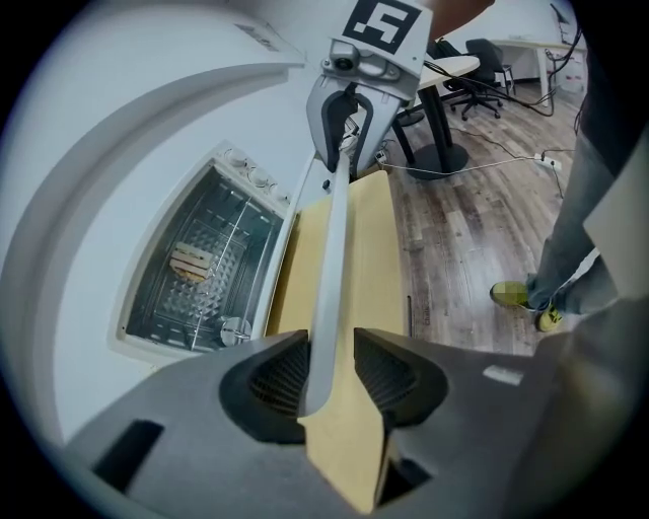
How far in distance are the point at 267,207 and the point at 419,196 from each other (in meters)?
1.167

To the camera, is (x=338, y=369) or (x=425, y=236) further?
(x=425, y=236)

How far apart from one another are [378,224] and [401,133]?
1382 mm

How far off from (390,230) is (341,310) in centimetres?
14.2

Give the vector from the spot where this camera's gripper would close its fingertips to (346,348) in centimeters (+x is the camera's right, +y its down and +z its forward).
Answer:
(1.5, 6.8, 7.5)

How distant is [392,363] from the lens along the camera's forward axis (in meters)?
0.057

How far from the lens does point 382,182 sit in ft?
0.911

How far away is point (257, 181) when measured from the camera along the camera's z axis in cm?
30.0

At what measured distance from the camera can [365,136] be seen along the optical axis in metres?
0.141

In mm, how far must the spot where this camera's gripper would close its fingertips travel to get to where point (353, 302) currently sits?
104

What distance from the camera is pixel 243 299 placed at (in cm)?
40.0

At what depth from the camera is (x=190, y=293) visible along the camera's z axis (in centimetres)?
33.6

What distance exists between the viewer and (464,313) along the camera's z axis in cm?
58.6

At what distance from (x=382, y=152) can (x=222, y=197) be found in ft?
5.456

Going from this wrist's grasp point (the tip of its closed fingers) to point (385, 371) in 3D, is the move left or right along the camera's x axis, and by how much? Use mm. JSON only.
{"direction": "right", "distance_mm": 19}

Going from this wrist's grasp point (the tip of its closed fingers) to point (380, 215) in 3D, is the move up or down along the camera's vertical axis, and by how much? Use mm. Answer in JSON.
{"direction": "up", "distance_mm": 124}

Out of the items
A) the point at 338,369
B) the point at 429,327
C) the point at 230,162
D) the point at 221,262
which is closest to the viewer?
the point at 338,369

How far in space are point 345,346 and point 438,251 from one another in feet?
2.936

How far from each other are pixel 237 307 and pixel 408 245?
995mm

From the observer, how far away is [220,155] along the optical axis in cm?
23.6

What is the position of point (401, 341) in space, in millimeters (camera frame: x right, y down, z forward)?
(36, 42, 67)

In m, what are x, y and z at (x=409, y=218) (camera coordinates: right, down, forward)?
(0.588, -0.283, 1.035)

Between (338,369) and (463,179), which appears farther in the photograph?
(463,179)

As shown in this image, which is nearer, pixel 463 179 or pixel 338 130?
pixel 338 130

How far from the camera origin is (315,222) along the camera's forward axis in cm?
36.8

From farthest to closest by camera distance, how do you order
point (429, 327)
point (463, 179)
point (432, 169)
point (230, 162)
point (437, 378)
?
point (432, 169)
point (463, 179)
point (429, 327)
point (230, 162)
point (437, 378)

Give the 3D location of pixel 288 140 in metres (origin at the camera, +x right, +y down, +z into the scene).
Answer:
(-0.299, -0.861, 0.951)
